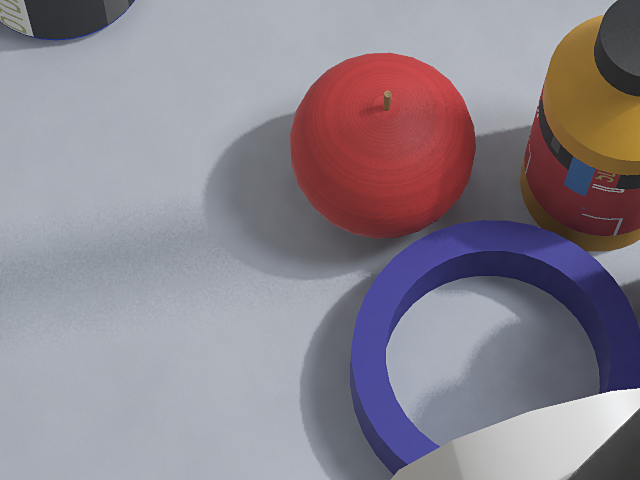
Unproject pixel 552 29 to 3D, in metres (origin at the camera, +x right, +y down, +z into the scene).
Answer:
(0.088, -0.079, 0.709)

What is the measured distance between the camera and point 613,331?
638mm

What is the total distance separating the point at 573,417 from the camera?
45.0 cm

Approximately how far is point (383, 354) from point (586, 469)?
0.768ft

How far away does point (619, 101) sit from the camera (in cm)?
59.2

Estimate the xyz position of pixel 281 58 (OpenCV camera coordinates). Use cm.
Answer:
(-1.4, -6.8, 70.3)

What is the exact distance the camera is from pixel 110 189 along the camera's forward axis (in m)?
0.68

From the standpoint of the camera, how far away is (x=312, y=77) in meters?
0.70

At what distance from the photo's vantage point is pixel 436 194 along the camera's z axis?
636mm

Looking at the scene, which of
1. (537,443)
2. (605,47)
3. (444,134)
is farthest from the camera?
(444,134)

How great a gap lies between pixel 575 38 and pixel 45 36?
0.20 meters

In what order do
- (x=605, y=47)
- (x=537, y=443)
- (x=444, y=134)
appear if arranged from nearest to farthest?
(x=537, y=443) → (x=605, y=47) → (x=444, y=134)

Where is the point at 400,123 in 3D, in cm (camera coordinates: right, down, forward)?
(2.7, -3.9, 62.8)

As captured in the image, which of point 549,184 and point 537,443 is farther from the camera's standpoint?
point 549,184

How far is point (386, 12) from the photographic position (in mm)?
711

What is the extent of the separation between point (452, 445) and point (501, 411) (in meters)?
0.20

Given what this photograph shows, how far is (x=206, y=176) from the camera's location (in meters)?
0.68

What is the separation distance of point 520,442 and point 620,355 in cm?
19.3

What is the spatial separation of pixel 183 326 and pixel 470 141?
0.393ft

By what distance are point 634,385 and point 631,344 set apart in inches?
0.57

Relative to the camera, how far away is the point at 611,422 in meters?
0.45

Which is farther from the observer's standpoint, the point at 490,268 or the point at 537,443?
the point at 490,268
